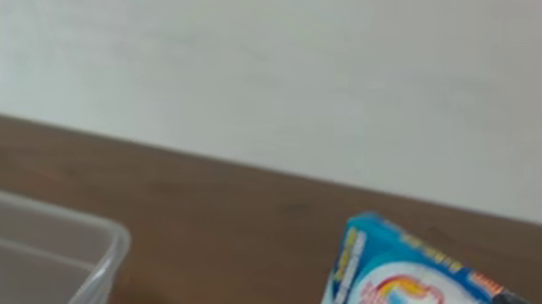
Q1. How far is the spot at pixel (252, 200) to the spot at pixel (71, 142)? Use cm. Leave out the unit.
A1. 23.6

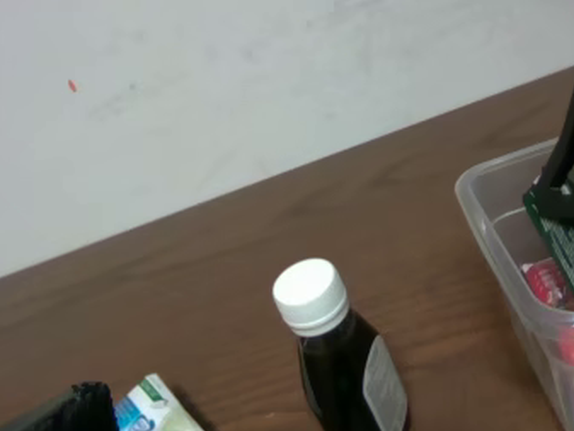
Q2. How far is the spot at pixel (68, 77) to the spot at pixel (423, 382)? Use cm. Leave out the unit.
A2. 46.1

